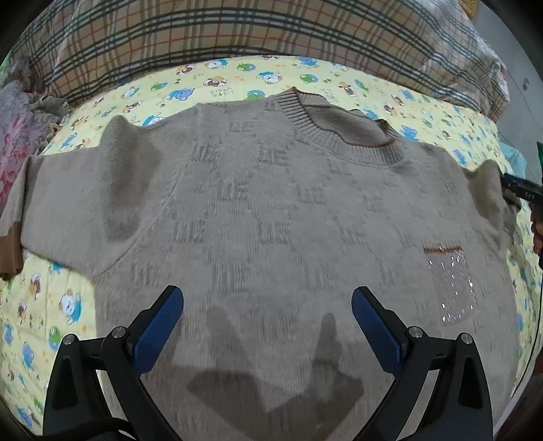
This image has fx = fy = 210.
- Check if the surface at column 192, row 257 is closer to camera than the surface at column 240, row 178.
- Yes.
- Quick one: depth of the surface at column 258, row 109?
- 20.5 cm.
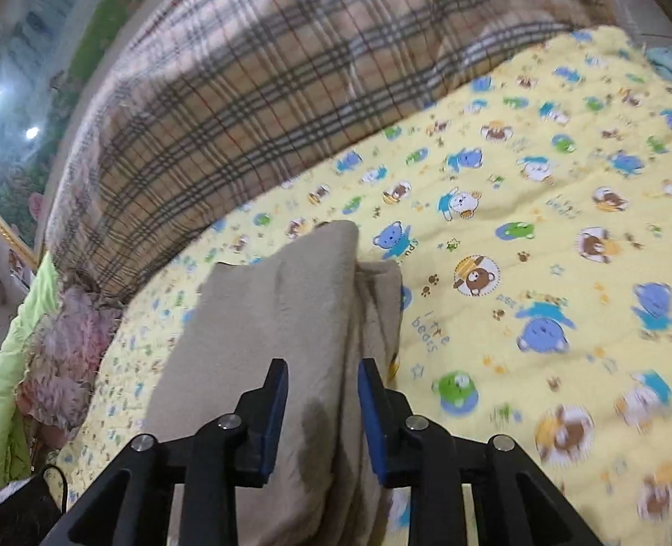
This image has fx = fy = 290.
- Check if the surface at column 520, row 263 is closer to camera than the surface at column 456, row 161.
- Yes.
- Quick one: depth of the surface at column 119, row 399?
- 41.0 cm.
